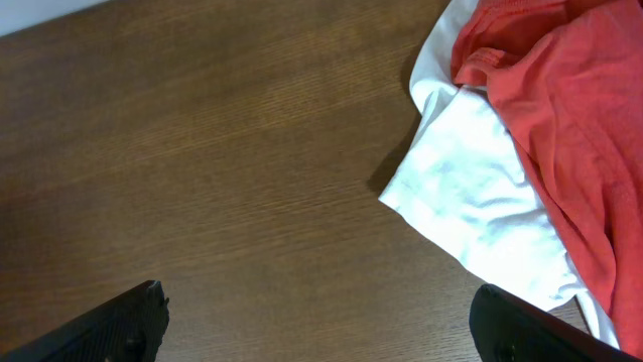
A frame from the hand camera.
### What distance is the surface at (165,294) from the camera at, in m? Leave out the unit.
0.275

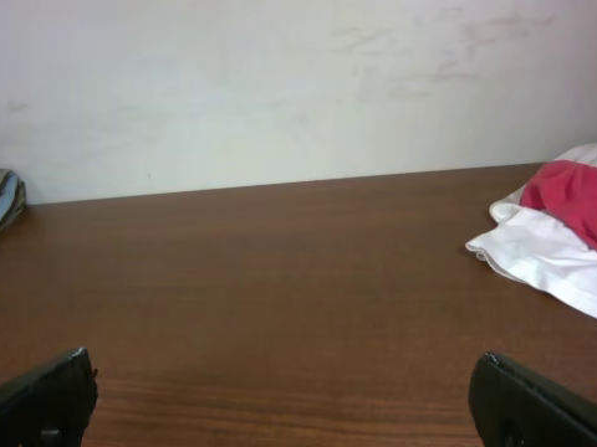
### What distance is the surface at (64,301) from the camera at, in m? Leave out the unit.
0.433

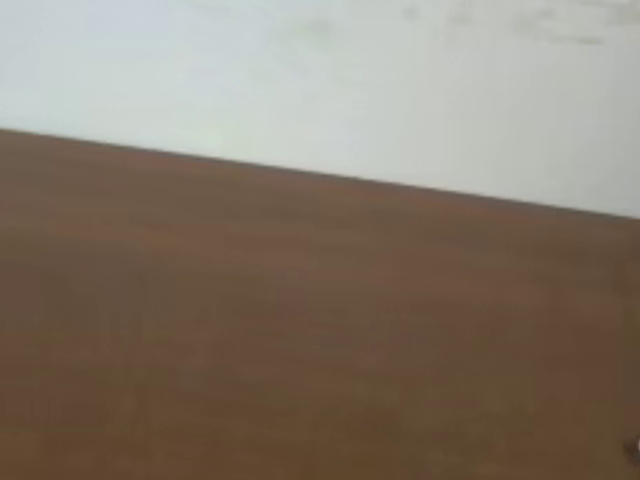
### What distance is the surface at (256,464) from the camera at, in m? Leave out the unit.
0.370

